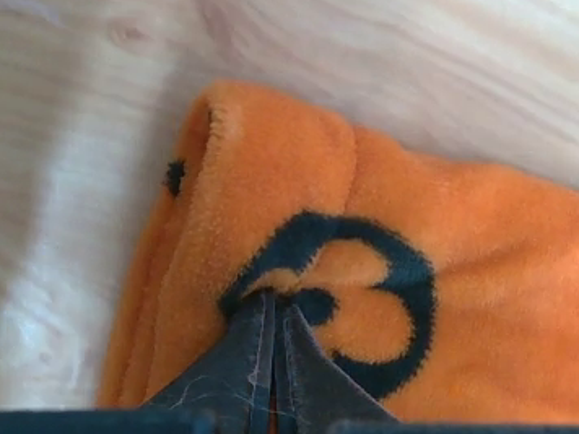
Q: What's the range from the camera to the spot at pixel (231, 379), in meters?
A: 0.093 m.
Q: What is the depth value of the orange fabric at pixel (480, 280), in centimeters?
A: 16.2 cm.
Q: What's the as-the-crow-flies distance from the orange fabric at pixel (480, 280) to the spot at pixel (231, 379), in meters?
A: 0.090 m.
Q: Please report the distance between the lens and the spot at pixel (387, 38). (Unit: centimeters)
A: 15.4 cm.
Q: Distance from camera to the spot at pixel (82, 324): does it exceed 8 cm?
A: Yep.
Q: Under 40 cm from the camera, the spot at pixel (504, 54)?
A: Yep.
